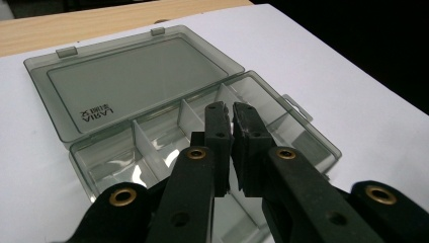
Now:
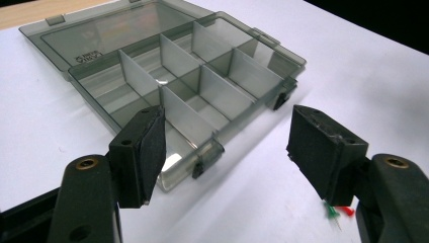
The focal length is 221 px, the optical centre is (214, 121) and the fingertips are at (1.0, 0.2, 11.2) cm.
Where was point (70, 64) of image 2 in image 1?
[74, 122]
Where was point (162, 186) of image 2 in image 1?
out of view
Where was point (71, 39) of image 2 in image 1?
[81, 82]
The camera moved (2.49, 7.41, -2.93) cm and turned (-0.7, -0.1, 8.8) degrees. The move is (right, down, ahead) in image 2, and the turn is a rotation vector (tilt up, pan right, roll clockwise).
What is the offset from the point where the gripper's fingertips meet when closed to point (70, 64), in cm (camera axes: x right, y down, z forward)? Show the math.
Match in image 1: (74, 122)
Lens distortion: small
Without the rotation = (74, 122) rotated by (0.7, 0.1, -8.8) degrees = (76, 141)
Disparity in y = 141 − 64 = 77 px
Pixels from centre = 141 − 121 = 20 px
Depth = (focal length × move down − pixels from centre × move ahead) ÷ disparity = (221 × 7.41 − 20 × (-2.93)) ÷ 77 = (1637.61 − (-58.6)) ÷ 77 = 1696.21 ÷ 77 = 22.0 cm
Right of the camera ≈ -14.5 cm
Down from the camera ≈ -5.8 cm
From the fingertips = (right, down, depth) − fingertips = (-14.5, -5.8, 22.0) − (1.0, 0.2, 11.2) = (-15.5, -6.0, 10.8) cm
Between the fingers? no
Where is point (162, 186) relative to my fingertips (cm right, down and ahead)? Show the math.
Match in image 1: out of view, so can't triangulate
Depth by eye ≈ 16.3 cm
Right of the camera = (x − centre x) × depth ÷ focal length = (162 − 214) × 16.3 ÷ 221 = -3.8 cm
Down from the camera = (y − centre y) × depth ÷ focal length = (186 − 121) × 16.3 ÷ 221 = 4.8 cm
From the fingertips = (right, down, depth) − fingertips = (-3.8, 4.8, 16.3) − (1.0, 0.2, 11.2) = (-4.8, 4.6, 5.1) cm
Between the fingers? no
